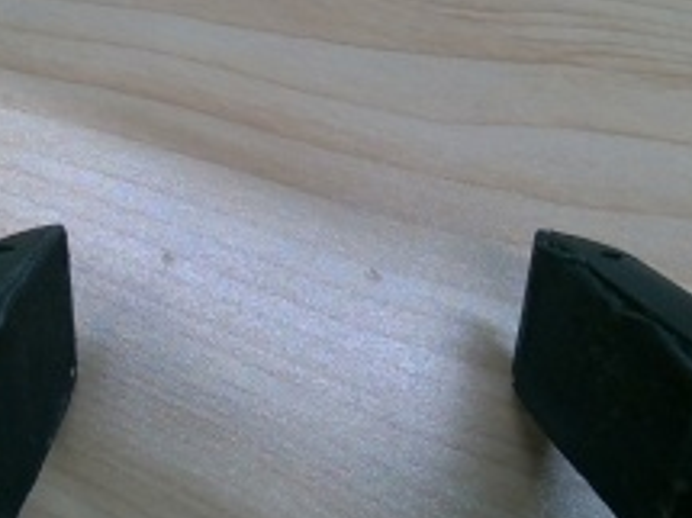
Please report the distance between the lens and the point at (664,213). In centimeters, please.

The point at (664,213) sits about 12.9 cm away.

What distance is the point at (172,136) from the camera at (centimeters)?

Roughly 12.3 cm.

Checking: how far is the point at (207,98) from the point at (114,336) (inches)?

Straight line: 1.9 in.

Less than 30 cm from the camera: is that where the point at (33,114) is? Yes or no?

yes

